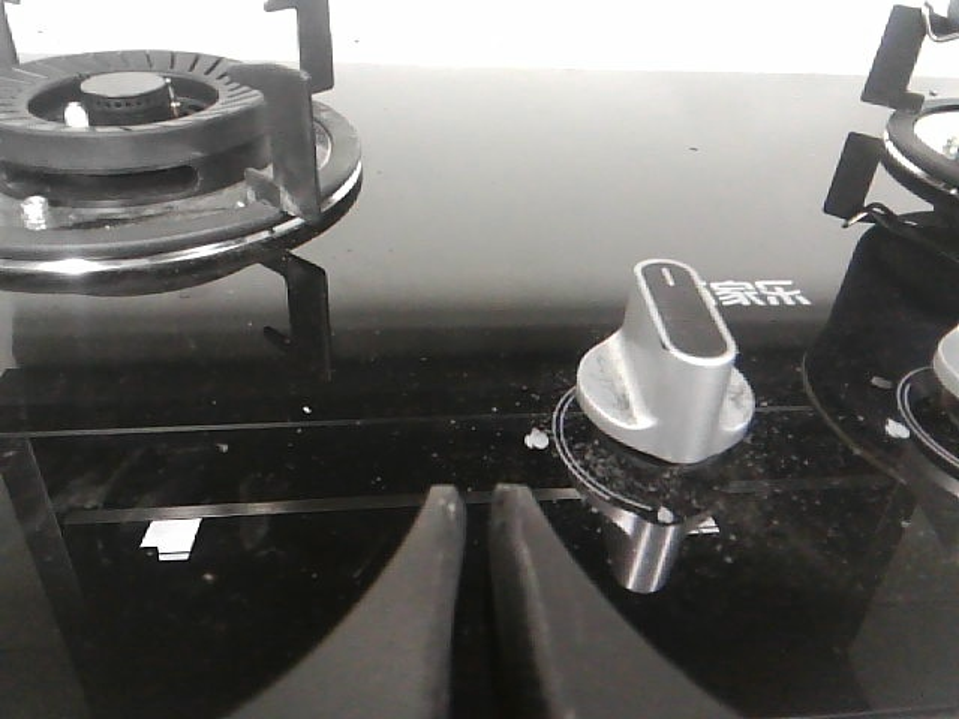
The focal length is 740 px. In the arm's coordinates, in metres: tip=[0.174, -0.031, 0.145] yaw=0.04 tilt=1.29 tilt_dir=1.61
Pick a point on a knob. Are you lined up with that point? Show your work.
Knob: pixel (661, 385)
Spot straight below the gripper: (468, 669)
Error right in the picture ≈ 0.041 m
Error up in the picture ≈ 0.051 m
Picture right, in the arm's axes = (cos(yaw), sin(yaw)) = (cos(0.04), sin(0.04)) = (0.999, 0.040)
Picture up, in the arm's axes = (-sin(yaw), cos(yaw)) = (-0.040, 0.999)
Move = error right × picture right + error up × picture up = 0.041 × (0.999, 0.040) + 0.051 × (-0.040, 0.999) = (0.039, 0.053) m
Target = tip + move = (0.174, -0.031) + (0.039, 0.053) = (0.213, 0.022) m
Distance to move = √(0.039² + 0.053²) = 0.066 m
Lined up (within 0.02 m)? 0.066 ≥ 0.02, so no
